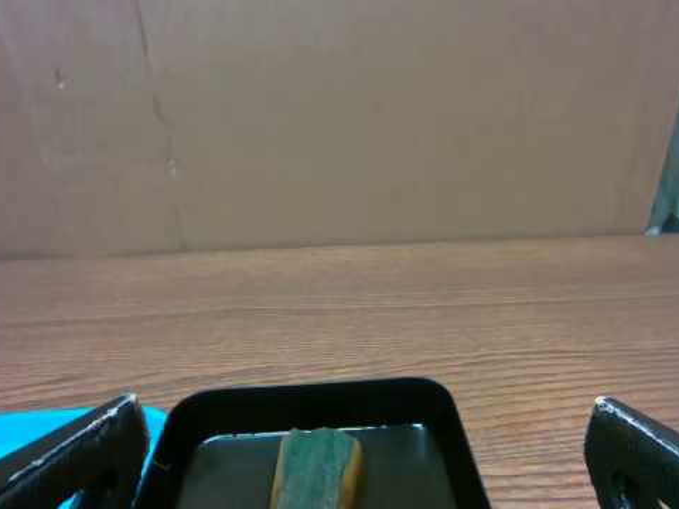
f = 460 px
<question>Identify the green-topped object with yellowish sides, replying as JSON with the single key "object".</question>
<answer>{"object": "sponge"}</answer>
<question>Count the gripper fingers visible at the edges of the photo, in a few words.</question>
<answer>Two gripper fingers</answer>
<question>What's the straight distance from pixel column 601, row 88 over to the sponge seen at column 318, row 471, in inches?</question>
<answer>22.3</answer>
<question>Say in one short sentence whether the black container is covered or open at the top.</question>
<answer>The black container is open at the top.</answer>
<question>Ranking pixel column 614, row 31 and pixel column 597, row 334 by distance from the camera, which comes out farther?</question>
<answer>pixel column 614, row 31</answer>
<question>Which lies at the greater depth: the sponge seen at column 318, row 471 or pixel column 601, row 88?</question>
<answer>pixel column 601, row 88</answer>
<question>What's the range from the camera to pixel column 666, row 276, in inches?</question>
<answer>20.9</answer>
